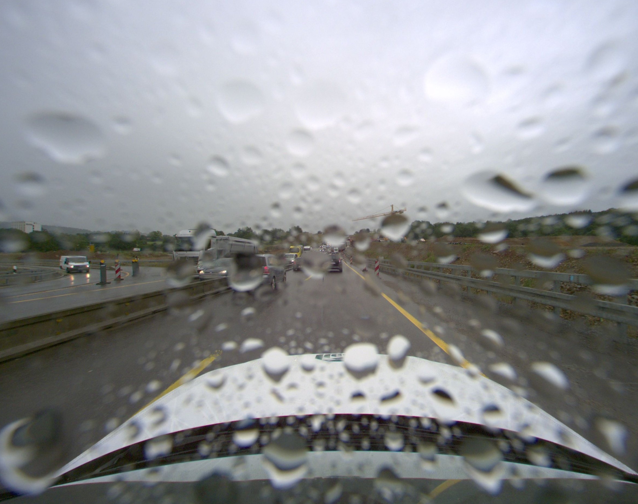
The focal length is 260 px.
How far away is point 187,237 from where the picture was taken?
19.4 metres

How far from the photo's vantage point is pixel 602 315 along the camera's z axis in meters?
4.34

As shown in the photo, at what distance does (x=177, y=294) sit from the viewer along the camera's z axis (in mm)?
8366

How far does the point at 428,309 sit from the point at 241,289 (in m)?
6.90

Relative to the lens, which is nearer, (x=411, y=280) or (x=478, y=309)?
(x=478, y=309)

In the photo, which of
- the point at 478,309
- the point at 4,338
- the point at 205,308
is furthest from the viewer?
the point at 205,308

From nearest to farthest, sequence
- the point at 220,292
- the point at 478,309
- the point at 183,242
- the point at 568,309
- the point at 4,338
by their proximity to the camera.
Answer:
the point at 4,338
the point at 568,309
the point at 478,309
the point at 220,292
the point at 183,242

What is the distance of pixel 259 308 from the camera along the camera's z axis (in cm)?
1044

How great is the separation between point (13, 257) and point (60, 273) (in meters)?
79.5

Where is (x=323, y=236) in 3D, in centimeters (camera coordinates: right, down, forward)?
(43, -133, 2313)

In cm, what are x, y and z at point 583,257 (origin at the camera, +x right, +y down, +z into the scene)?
(1326, 30, 1246)

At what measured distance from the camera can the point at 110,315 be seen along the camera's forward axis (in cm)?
602

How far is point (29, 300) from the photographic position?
34.6 feet

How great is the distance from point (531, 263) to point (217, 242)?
21.7 m

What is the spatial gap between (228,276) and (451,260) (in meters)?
21.8

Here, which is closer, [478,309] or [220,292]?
[478,309]

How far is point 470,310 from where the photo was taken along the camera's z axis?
702cm

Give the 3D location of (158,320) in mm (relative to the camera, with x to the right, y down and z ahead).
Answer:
(-3866, 1648, 6583)

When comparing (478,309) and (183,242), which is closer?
(478,309)

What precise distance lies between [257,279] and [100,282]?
47.0 feet

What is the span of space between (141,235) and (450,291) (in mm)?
21039

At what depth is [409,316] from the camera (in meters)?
6.36

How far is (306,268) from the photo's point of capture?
26528 mm
